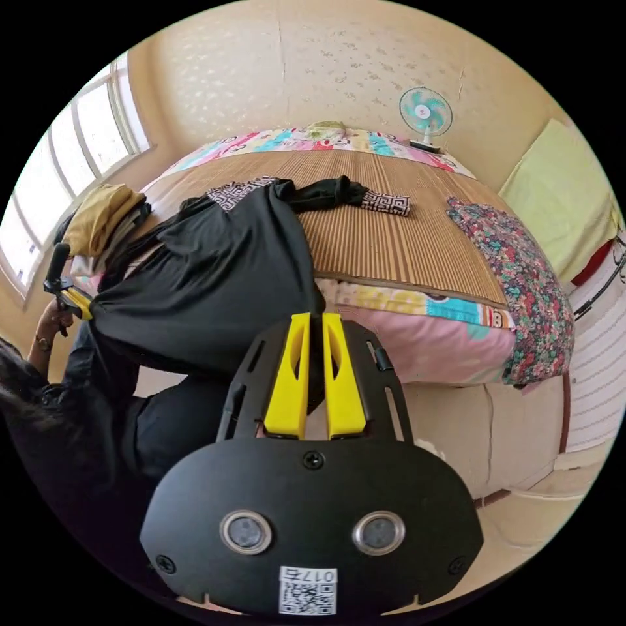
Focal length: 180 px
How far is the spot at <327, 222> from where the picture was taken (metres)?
0.397 metres
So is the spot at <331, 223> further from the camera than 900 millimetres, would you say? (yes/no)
no
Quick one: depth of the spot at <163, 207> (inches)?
21.8 inches
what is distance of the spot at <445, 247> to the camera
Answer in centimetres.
35.4 centimetres
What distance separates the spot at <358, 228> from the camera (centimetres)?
38.5 centimetres
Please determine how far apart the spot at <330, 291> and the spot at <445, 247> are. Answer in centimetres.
31.6 centimetres
